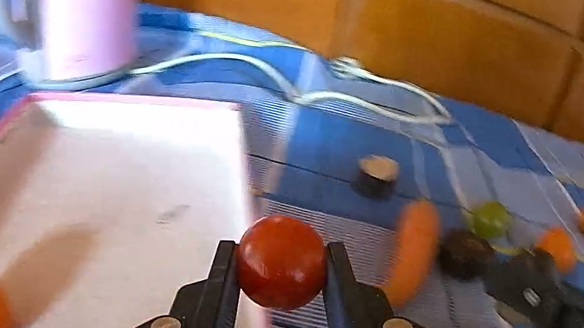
The red tomato width?
I'd estimate 2.6 cm.
In terms of depth, which comes first from the camera: the carrot at <417, 233> or the pink kettle?
The carrot is closer.
How much distance lies between the pink tray at <93, 204> and the carrot at <417, 233>, point to point?
My estimate is 21.4 cm.
The red tomato or the pink tray, farther from camera?
The pink tray lies farther out.
